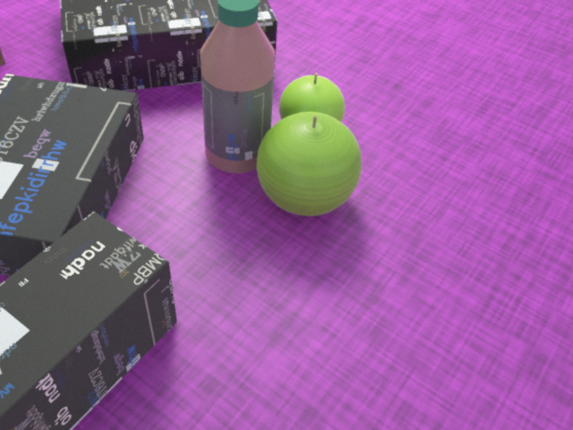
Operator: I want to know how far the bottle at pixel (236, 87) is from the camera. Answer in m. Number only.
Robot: 0.457
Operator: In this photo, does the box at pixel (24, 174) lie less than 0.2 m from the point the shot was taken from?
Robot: no
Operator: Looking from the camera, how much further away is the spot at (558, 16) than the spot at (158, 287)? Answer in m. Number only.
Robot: 0.364
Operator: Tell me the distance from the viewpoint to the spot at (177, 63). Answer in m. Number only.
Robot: 0.584
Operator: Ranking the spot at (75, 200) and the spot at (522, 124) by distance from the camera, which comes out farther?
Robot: spot at (522, 124)
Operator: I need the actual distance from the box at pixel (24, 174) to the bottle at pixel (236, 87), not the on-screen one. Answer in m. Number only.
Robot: 0.171
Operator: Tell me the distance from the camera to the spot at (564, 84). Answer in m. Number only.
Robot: 0.644
